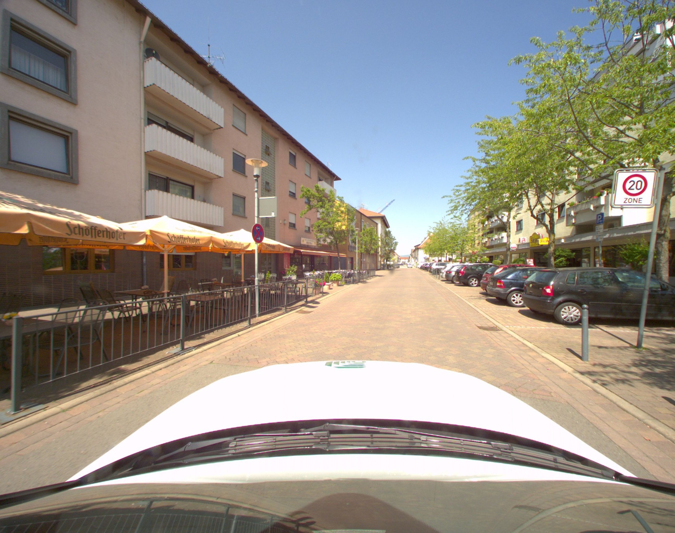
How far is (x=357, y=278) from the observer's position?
22530 mm

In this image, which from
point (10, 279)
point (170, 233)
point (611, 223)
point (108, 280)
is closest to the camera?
point (170, 233)

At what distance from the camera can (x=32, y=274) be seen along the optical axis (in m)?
8.13

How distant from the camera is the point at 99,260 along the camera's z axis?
34.7 feet

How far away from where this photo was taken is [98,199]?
9.77 meters

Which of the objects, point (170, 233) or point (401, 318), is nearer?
point (170, 233)

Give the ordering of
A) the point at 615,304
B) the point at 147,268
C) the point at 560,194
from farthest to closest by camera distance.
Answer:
the point at 560,194 > the point at 147,268 > the point at 615,304

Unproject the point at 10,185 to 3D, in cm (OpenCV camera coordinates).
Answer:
(-1019, -241, 775)

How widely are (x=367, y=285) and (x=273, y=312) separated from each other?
32.4 feet

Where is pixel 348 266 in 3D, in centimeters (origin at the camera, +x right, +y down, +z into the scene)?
(96, 20, 3814)

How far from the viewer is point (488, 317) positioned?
7569 millimetres

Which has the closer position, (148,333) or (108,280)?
(148,333)

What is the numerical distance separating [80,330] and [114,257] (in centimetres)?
806

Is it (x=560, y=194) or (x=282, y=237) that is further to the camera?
(x=282, y=237)

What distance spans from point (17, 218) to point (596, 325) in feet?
36.2

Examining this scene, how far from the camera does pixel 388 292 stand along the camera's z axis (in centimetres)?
1342

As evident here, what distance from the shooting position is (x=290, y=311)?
851 cm

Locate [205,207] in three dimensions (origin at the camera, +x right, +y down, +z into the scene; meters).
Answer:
(-7.33, -3.05, 13.56)

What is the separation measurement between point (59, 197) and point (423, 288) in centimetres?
1669

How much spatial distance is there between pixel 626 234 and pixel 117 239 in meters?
20.3

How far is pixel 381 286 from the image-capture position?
1643 cm

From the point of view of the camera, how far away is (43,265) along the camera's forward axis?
8385mm

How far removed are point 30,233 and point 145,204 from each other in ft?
31.8
